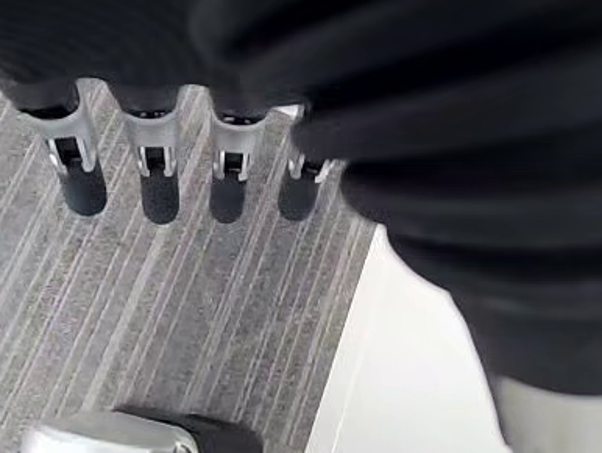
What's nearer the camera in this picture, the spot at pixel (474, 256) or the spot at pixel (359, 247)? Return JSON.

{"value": "spot at pixel (474, 256)"}

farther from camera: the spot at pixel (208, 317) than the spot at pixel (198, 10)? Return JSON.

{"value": true}

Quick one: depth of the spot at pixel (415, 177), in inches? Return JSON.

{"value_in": 2.8}

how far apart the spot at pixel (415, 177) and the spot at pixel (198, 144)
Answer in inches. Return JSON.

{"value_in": 21.8}

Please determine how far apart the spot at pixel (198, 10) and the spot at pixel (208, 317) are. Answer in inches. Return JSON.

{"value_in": 21.2}

